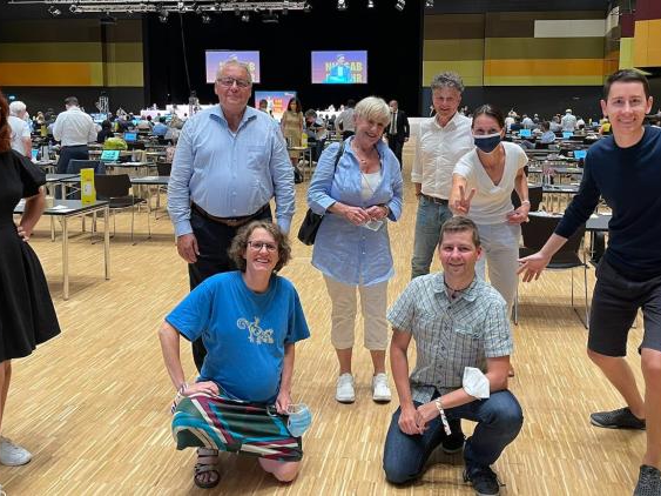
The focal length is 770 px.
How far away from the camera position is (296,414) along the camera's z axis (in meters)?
3.03

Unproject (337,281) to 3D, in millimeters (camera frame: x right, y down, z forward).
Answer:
(36, 167, 3864)

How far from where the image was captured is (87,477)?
3.12 m

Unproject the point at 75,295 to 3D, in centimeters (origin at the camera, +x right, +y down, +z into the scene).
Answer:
(-207, 39, 632)

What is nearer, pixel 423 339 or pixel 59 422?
pixel 423 339

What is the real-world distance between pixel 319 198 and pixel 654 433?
1803 mm

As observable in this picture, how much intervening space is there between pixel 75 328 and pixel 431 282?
3179mm

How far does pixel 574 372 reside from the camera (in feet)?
14.6

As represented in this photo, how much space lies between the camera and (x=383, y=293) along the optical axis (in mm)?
3903

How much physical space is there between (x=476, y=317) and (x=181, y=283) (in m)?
4.22

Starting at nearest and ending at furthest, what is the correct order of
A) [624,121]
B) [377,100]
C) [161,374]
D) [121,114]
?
[624,121], [377,100], [161,374], [121,114]

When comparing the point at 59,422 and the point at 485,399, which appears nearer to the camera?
the point at 485,399

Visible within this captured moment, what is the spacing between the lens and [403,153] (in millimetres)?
19478

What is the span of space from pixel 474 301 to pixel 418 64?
2331 centimetres

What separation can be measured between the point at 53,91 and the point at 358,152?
2442 cm

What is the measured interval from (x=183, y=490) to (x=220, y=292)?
780 millimetres

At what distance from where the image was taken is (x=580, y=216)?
3224 millimetres

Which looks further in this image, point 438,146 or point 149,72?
point 149,72

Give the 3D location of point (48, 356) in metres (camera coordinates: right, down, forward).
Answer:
(-1.71, 0.66, 4.73)

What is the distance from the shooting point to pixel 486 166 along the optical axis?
3.87 m

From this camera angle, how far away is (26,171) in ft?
9.98

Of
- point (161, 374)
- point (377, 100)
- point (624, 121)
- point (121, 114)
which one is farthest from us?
point (121, 114)

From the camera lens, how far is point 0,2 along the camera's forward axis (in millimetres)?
25117
